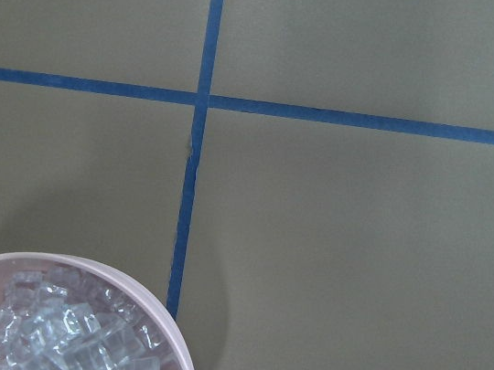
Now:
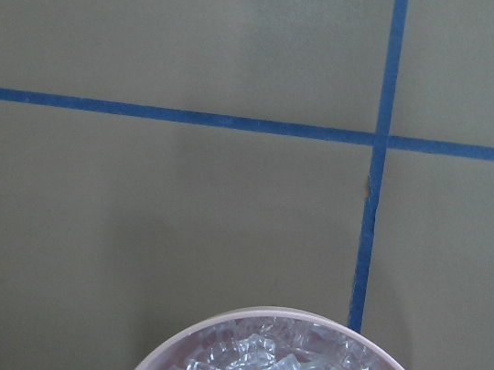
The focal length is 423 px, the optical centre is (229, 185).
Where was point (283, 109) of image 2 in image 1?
[109, 68]
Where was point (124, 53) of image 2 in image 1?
out of view
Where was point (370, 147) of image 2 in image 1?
[191, 106]
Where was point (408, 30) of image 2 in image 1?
out of view
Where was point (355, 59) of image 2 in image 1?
[178, 19]
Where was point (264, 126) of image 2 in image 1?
[91, 85]
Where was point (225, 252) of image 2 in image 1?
[53, 210]
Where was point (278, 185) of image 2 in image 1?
[104, 143]
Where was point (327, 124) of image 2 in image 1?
[151, 84]
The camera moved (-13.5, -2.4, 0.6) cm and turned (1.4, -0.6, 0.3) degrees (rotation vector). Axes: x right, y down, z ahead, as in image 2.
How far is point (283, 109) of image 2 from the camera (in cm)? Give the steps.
Same point in image 1: (109, 68)
Lens distortion: small
With the camera's turn undone = (109, 68) rotated by (-1.4, 0.6, -0.3) degrees = (114, 80)
Parallax in x = 114 - 283 = -169 px
Pixels from centre = 114 - 229 = -115 px
Depth = (focal length * move right - pixels from centre * move ahead) / parallax = (423 * (-13.5) - (-115) * 0.6) / (-169) = (-5710.5 - (-69)) / (-169) = -5641.5 / (-169) = 33.4 cm
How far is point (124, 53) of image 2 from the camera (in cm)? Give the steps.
Same point in image 1: out of view, so can't triangulate
Depth ≈ 34.7 cm
